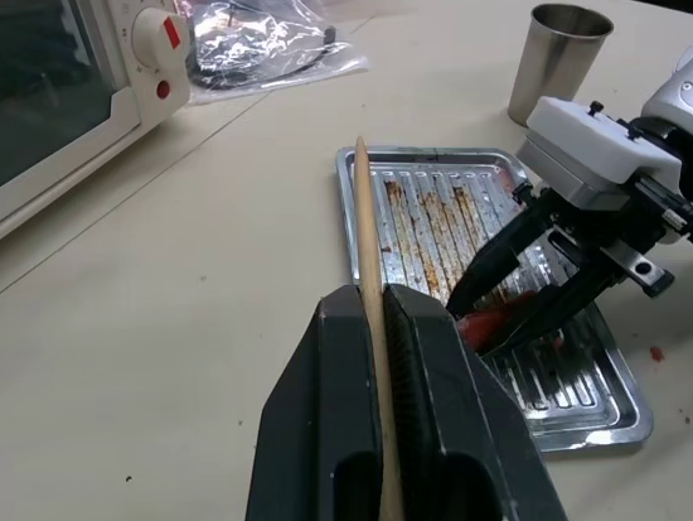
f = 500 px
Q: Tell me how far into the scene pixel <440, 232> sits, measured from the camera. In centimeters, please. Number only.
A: 31.4
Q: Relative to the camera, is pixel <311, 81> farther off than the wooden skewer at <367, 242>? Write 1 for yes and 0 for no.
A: 1
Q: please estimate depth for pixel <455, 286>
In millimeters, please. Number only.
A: 273
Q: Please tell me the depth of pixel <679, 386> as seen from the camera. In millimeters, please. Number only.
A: 252
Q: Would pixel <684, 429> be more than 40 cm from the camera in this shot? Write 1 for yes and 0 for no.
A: 0
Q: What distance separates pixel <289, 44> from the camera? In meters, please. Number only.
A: 0.464
